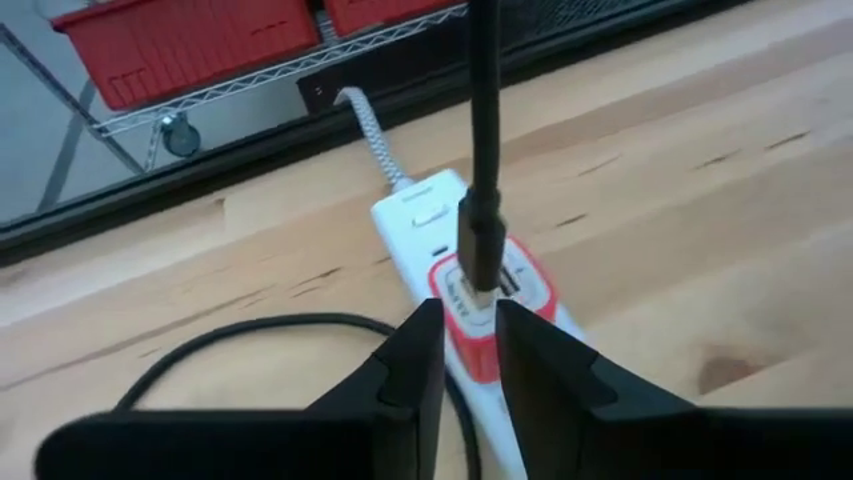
Is the black USB plug at pixel (480,240) within a radius of 0.3 inches around the gripper fingertips?
=> No.
